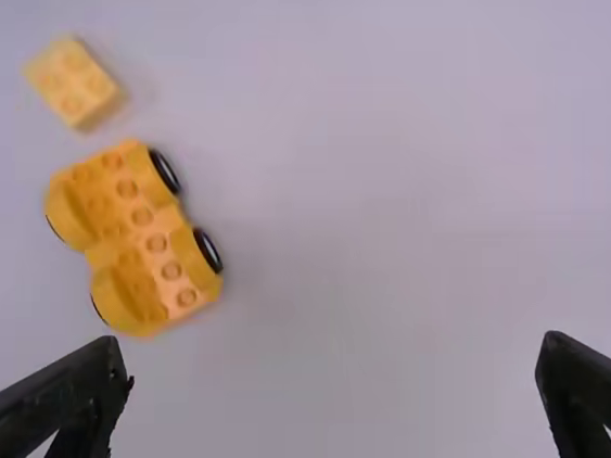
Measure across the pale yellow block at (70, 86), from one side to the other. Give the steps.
Physical size: about 3.2 cm
Opposite edges: (49, 105), (98, 64)
Size in the image = sqrt((98 - 49)^2 + (105 - 64)^2) = 64 px
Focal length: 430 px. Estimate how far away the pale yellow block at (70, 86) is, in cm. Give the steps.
Depth = focal length * physical size / size in the image = 430 * 3.2 / 64 = 21.5 cm
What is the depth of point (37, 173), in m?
0.230
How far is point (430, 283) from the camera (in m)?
0.254
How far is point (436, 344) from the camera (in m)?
0.253
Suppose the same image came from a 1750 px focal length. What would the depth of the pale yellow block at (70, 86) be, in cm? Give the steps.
Depth = focal length * physical size / size in the image = 1750 * 3.2 / 64 = 87.5 cm
